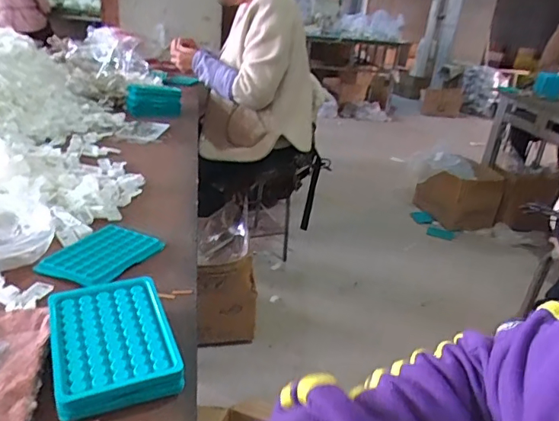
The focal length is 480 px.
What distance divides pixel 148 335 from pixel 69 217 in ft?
1.004

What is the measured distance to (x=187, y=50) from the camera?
1616mm

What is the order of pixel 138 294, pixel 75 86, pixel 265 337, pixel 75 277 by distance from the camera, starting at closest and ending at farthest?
pixel 138 294, pixel 75 277, pixel 75 86, pixel 265 337

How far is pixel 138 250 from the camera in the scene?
59.7 cm

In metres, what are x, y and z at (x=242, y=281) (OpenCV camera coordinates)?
(-0.112, 0.214, 1.451)

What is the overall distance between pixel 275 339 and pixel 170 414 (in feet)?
4.182

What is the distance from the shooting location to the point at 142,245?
60.7 cm

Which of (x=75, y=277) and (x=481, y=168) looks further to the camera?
(x=481, y=168)

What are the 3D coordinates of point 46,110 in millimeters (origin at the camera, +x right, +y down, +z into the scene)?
(-525, -224, 1080)

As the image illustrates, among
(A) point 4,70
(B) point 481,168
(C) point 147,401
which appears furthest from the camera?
(B) point 481,168

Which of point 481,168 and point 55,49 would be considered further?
point 481,168

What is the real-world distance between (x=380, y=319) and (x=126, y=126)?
3.868 feet

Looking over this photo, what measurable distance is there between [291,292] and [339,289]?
0.643 ft

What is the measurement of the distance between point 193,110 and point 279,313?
0.810m

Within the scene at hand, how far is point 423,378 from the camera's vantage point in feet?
1.058

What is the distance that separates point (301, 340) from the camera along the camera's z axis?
1650 mm

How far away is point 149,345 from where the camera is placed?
1.347 feet

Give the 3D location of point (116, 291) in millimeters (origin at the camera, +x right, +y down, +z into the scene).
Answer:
(-160, 80, 469)

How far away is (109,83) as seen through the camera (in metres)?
1.282

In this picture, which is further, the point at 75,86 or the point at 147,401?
the point at 75,86

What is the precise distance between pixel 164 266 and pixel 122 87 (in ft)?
2.816

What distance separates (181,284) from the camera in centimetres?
56.1

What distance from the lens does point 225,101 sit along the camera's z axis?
5.310ft
